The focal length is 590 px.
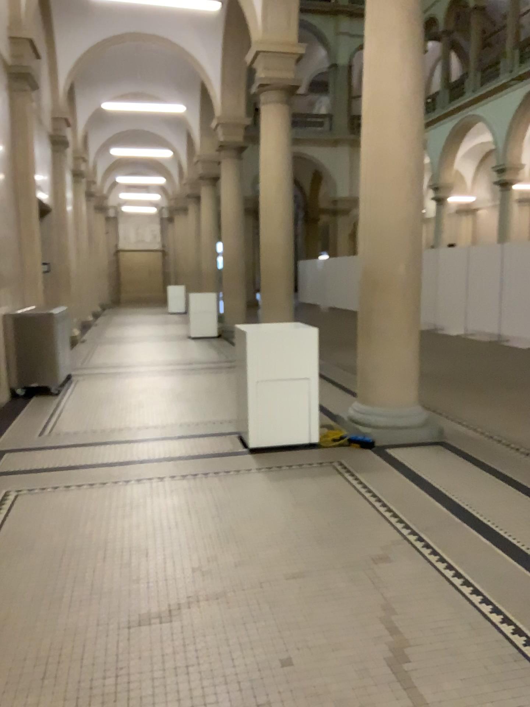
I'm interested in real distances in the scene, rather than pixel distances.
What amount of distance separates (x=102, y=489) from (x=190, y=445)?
3.32 feet

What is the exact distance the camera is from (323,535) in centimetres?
330

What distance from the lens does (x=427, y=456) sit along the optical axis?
15.0ft

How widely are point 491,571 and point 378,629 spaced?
778 mm

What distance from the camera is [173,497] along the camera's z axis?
12.7ft

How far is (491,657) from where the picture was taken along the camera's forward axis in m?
2.25

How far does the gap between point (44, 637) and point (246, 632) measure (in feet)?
2.69

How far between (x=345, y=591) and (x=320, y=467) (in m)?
1.71

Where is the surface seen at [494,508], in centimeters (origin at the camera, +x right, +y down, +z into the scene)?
(139, 96, 362)

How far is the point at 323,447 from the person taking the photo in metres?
4.87

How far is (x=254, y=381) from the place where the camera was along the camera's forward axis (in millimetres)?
4793

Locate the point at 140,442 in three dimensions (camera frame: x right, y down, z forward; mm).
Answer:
(-1040, 751, 4926)

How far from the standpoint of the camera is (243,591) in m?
2.74

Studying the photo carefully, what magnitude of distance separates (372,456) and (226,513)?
1.50 metres

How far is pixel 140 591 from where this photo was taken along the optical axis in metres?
2.75

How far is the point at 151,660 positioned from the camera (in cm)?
227

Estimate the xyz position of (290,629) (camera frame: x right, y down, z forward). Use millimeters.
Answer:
(98, 1143, 2438)

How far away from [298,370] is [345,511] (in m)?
1.51
